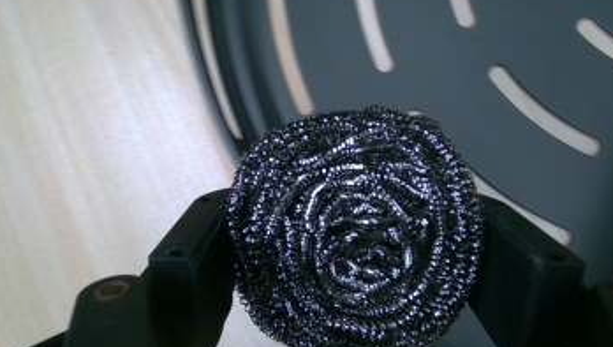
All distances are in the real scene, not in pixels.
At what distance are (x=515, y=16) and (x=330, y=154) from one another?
147 millimetres

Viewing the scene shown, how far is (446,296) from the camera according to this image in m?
0.066

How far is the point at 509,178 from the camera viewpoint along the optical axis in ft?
0.540

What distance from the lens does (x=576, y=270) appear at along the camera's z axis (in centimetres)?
6.1

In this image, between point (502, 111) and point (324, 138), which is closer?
point (324, 138)

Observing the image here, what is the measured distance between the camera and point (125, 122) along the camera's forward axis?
0.614 feet

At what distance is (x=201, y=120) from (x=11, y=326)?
0.470 ft

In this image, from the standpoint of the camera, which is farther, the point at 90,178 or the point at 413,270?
the point at 90,178

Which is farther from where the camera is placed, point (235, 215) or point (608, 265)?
point (608, 265)

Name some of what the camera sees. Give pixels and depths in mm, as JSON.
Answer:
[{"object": "dark slotted corner tray", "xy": [553, 73], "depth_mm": 164}]

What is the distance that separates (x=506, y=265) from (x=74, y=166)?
19.4 centimetres

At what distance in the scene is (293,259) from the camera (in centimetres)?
6.8

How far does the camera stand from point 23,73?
19.5 centimetres

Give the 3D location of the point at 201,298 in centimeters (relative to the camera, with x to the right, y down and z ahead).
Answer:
(-1.8, 2.2, 6.6)

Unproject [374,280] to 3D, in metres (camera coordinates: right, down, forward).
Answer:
(0.012, 0.018, 0.065)

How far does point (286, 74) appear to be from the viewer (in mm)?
178

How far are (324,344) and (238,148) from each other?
125mm

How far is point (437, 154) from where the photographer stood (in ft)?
0.222
